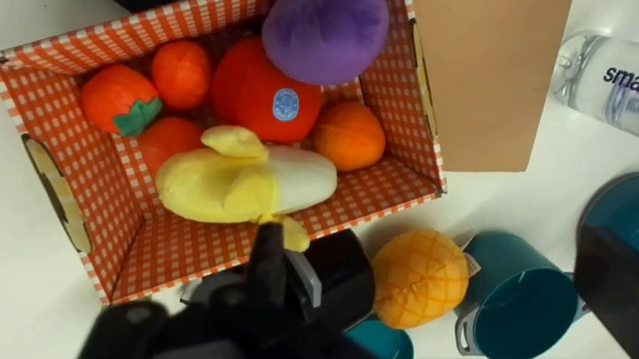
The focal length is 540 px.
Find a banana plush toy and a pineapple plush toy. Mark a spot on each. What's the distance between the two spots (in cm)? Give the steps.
Banana plush toy: pixel (240, 181), depth ≈ 36.0 cm
Pineapple plush toy: pixel (421, 268), depth ≈ 48.8 cm
Offset across the image ≈ 16.4 cm
Depth offset = 48.8 − 36.0 = 12.8 cm
Total distance = √(offset across the image² + depth offset²) = √(16.4² + 12.8²) = 20.8 cm
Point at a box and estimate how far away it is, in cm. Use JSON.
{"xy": [147, 250], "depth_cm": 42.1}
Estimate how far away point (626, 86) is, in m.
0.435
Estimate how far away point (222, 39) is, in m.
0.426
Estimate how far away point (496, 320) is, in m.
0.601
